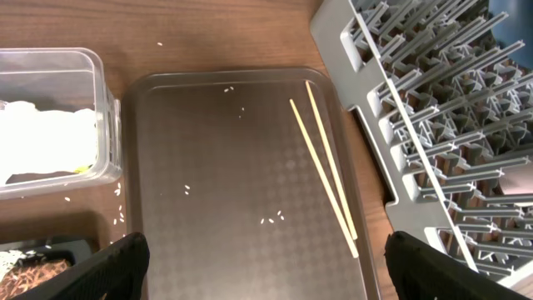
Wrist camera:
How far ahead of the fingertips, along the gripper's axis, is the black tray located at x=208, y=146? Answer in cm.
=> 25
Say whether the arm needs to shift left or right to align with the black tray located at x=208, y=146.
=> left
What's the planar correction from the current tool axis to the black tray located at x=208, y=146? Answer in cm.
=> left by 8; down by 8
